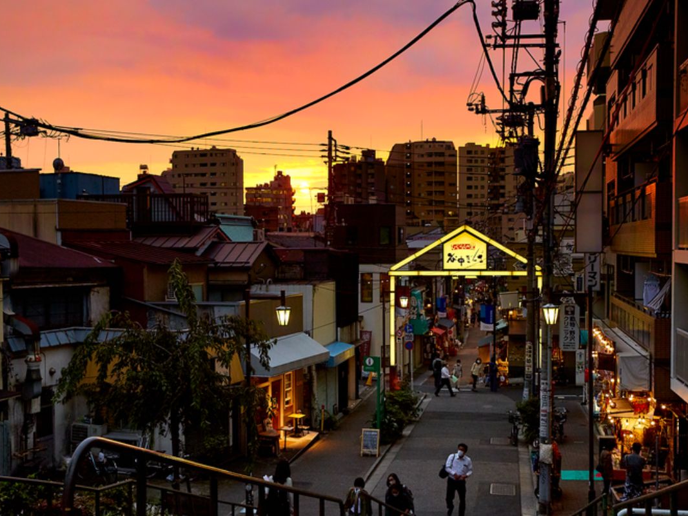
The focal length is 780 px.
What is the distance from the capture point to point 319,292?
33.1 metres

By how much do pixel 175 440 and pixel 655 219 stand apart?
500 inches

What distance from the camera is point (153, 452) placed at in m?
4.76

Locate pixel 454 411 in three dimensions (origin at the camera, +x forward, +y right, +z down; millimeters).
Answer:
(34830, 4992, 6922)

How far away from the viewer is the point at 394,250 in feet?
189

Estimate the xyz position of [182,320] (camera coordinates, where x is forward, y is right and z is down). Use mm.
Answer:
(23347, -4834, 1886)

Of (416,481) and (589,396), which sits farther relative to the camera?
(416,481)

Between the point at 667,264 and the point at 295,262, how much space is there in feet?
57.1

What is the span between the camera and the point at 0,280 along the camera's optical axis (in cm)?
1867

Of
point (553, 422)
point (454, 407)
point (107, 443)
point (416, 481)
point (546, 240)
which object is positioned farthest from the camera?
point (454, 407)

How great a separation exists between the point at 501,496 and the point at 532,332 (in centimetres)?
1185

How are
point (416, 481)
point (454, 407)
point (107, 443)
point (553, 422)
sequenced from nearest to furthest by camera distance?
1. point (107, 443)
2. point (416, 481)
3. point (553, 422)
4. point (454, 407)

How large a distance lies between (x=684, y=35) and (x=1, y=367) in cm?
1730

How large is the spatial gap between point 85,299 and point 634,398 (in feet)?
53.3

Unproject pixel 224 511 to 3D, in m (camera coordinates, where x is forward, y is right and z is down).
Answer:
(17.61, -2.71, 5.73)

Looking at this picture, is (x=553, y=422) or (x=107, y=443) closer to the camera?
(x=107, y=443)

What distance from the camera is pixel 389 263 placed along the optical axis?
56.2 metres

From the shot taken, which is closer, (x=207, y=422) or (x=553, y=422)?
(x=207, y=422)

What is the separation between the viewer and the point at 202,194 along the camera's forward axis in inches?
1485

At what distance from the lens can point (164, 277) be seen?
25.6 metres

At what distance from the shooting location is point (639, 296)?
25.2m

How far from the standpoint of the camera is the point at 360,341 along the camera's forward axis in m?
40.3

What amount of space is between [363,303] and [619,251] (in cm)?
2186
